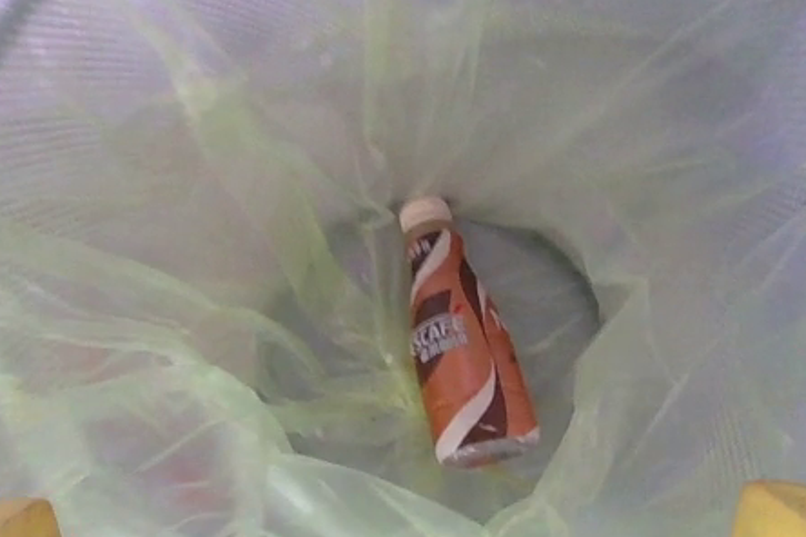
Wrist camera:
What is the remaining forward travel for the fingers to reach the brown bottle at [463, 356]? In inches, please. No need to be exact.
=> 10
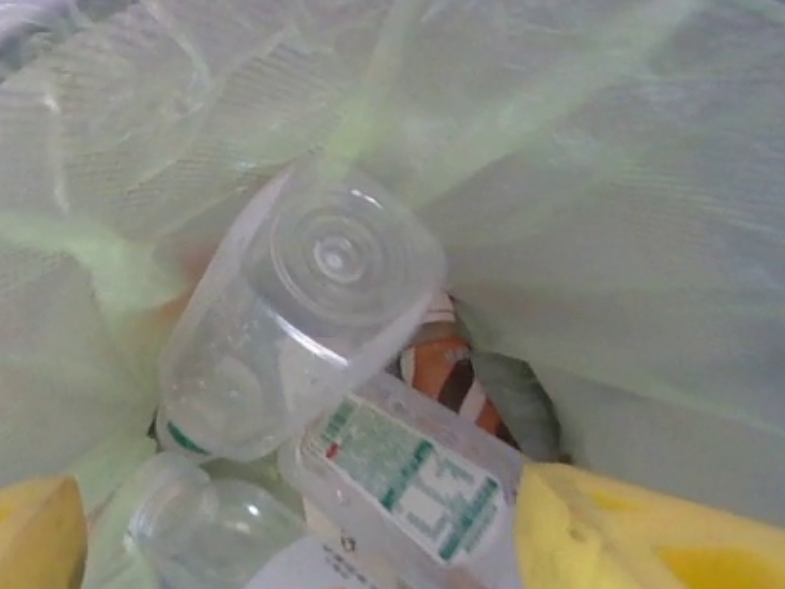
What is the remaining forward travel for the fingers to reach the pale-green bin at [242, 2]? In inches, please. No need to be exact.
=> 3
